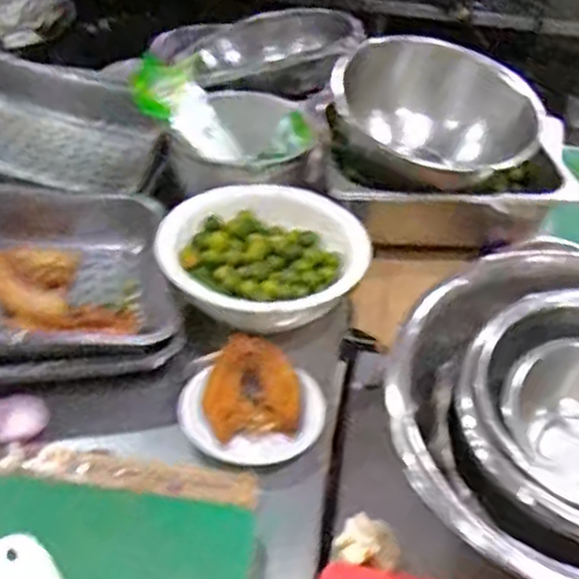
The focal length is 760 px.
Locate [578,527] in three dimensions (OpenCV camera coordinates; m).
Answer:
(0.248, 0.205, 0.650)

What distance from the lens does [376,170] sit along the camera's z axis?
1033mm

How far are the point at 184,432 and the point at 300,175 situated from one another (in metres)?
0.42

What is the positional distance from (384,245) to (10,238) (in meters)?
0.47

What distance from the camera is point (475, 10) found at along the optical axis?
2.54 metres

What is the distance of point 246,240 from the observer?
93.4 centimetres

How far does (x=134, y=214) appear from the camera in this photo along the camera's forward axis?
38.26 inches

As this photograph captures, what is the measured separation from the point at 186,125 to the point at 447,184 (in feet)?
1.14

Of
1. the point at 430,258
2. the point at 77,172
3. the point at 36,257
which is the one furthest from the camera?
the point at 77,172

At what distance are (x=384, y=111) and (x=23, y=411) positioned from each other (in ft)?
2.08

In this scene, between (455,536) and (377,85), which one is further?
(377,85)

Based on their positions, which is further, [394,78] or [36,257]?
[394,78]

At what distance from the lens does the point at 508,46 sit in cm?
266.5

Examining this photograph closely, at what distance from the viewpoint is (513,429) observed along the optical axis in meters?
0.68

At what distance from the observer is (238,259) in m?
0.90

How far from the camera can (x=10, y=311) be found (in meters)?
0.83

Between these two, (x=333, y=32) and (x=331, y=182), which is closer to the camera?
(x=331, y=182)

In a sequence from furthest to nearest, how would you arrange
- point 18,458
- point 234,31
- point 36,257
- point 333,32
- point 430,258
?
1. point 234,31
2. point 333,32
3. point 430,258
4. point 36,257
5. point 18,458

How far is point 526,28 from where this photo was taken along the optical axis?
8.633 ft

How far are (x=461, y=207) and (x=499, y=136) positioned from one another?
0.12m

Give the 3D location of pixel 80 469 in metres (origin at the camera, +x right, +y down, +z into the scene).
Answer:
(-0.194, 0.167, 0.701)

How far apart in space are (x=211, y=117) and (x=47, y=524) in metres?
0.61

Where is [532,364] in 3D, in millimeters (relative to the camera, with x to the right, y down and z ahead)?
(221, 68, 692)
